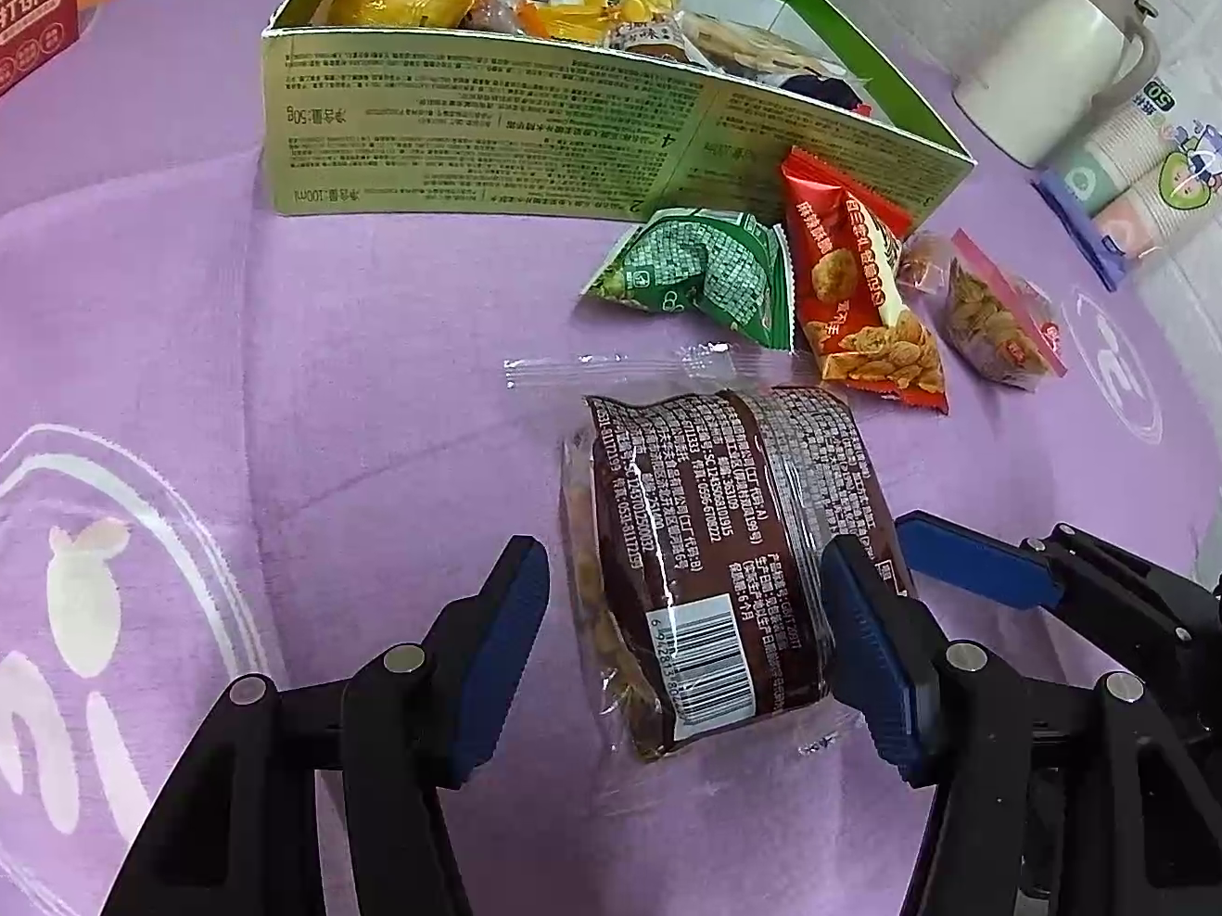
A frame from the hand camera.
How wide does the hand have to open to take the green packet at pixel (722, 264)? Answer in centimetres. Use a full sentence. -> The width of the green packet at pixel (722, 264) is 3.0 cm.
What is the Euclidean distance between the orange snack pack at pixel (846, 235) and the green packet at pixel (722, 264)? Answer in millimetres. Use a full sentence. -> Between the orange snack pack at pixel (846, 235) and the green packet at pixel (722, 264), the distance is 52 mm.
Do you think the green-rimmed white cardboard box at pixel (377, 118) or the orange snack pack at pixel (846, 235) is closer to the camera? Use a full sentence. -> Comparing the green-rimmed white cardboard box at pixel (377, 118) and the orange snack pack at pixel (846, 235), the smaller distance from the camera belongs to the green-rimmed white cardboard box.
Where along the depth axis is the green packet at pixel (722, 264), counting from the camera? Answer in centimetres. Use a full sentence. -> Along the camera's viewing axis, the green packet at pixel (722, 264) is 15.9 cm out.
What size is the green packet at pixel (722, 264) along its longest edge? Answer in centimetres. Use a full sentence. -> The longest side of the green packet at pixel (722, 264) is approximately 5.4 cm.
